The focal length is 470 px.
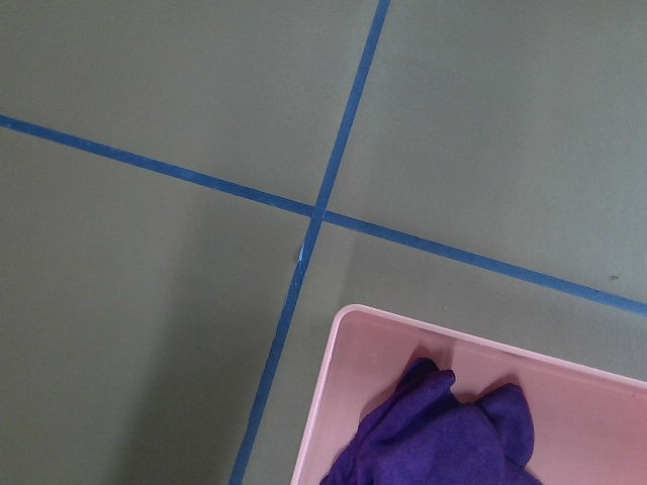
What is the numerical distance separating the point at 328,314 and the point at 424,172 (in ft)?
0.50

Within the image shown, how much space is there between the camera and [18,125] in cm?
41.8

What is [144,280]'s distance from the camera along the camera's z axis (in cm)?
40.0

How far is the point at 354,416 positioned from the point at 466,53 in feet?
1.11

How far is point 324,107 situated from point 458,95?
122 mm

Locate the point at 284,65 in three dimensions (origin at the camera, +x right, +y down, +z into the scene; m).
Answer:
(-0.037, -0.161, 0.427)

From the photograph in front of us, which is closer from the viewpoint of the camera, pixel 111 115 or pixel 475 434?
pixel 475 434

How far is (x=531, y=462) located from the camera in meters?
0.38

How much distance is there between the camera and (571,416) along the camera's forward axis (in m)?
0.39

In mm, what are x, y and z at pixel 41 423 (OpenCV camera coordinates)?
(-232, 150, 382)

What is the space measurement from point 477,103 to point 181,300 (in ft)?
1.03

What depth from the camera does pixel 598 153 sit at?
417 millimetres

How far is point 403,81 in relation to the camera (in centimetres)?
42.5

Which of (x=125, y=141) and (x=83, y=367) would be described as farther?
(x=125, y=141)

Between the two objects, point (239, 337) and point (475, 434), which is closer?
point (475, 434)

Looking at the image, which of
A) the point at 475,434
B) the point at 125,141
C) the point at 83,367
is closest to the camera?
the point at 475,434

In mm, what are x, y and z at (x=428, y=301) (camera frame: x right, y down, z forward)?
(88, 52, 399)

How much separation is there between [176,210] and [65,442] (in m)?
0.21

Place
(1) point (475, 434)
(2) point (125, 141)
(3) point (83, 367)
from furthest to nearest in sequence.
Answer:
1. (2) point (125, 141)
2. (3) point (83, 367)
3. (1) point (475, 434)

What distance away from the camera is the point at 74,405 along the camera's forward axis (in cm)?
38.5

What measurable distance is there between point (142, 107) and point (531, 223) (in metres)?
0.36

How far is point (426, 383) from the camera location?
1.198 feet

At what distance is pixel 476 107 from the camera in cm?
42.2
